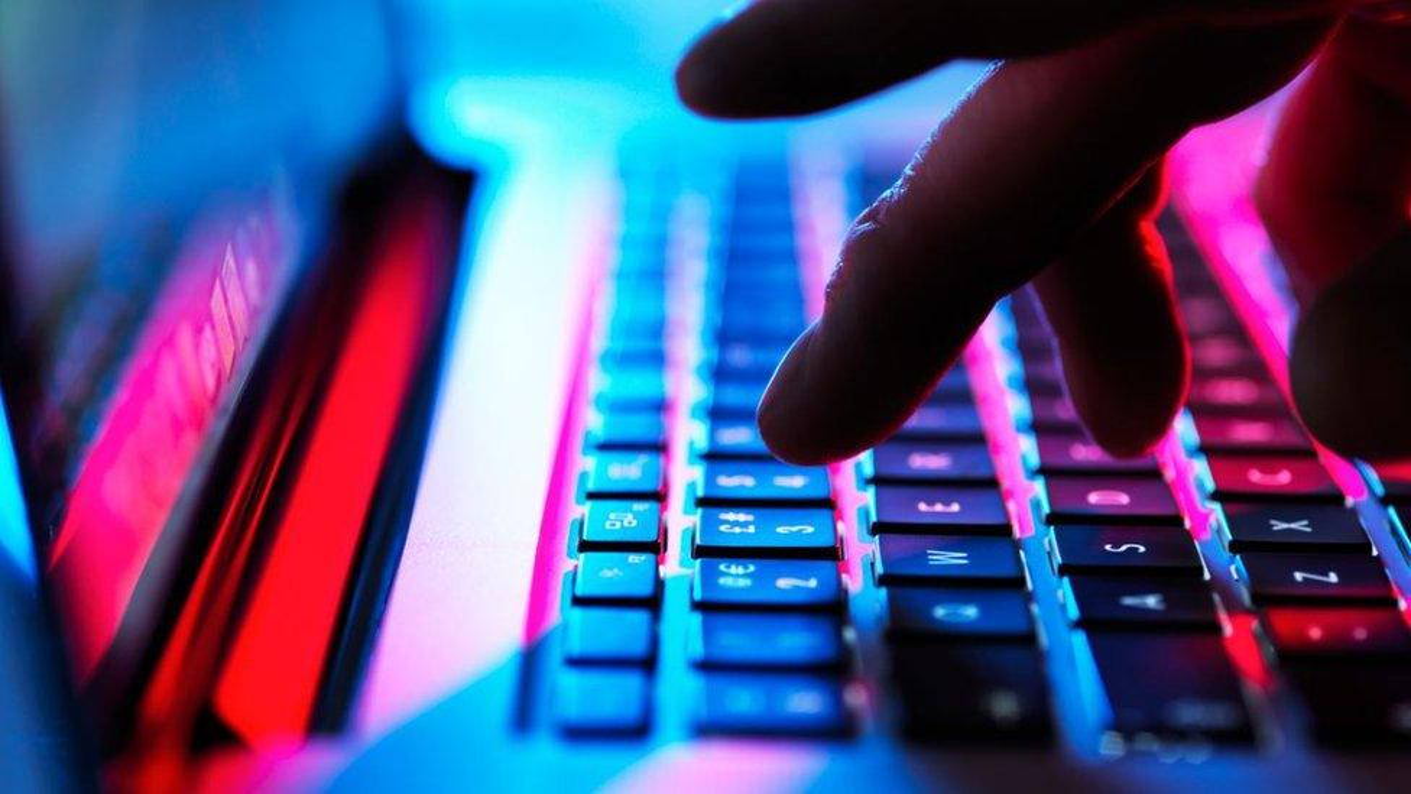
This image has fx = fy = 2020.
the spot at [227, 489] to the keyboard key seen at [1139, 603] straight line: 9.6cm.
depth reading for the spot at [897, 585]: 20.2cm.
depth reading for the keyboard key seen at [1139, 603]: 19.9cm.
the spot at [1362, 204] depth value: 23.5cm.
the spot at [897, 585] to the spot at [1361, 399] dist: 4.9cm.
